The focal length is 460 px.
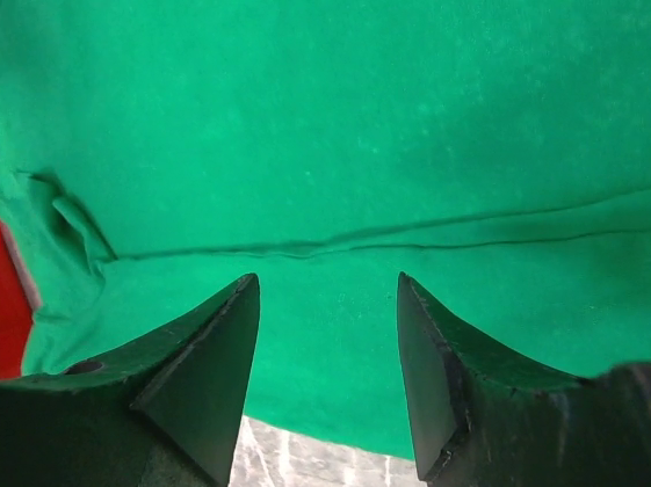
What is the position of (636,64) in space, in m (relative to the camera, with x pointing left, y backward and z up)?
(-0.091, -0.127, 0.052)

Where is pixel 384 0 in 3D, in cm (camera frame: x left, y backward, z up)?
(-2.2, -16.7, 9.1)

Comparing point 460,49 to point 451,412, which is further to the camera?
point 460,49

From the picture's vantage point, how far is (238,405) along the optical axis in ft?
0.41

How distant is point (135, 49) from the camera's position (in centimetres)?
26.9

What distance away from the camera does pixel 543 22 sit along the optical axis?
0.14 meters

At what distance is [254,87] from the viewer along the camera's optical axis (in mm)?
221

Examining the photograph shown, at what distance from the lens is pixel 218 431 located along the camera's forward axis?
0.11 meters

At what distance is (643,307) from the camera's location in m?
0.15

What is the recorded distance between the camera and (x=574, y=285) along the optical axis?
157mm

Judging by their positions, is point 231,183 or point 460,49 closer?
point 460,49

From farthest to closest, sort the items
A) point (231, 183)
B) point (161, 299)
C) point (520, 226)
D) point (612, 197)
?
point (161, 299), point (231, 183), point (520, 226), point (612, 197)

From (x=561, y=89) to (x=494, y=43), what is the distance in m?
0.03

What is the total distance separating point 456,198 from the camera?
0.574 feet

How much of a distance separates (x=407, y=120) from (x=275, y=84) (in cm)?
7.1

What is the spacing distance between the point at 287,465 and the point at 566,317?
226 millimetres

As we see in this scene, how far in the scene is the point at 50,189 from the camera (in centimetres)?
38.5

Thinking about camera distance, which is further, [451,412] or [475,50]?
[475,50]

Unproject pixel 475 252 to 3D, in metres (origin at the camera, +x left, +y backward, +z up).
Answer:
(-0.059, -0.177, -0.003)

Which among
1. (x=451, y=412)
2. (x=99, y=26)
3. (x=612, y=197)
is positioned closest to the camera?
(x=451, y=412)

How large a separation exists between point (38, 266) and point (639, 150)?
51.3cm

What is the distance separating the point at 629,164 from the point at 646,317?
0.168ft

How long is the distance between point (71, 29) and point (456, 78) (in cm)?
27.5
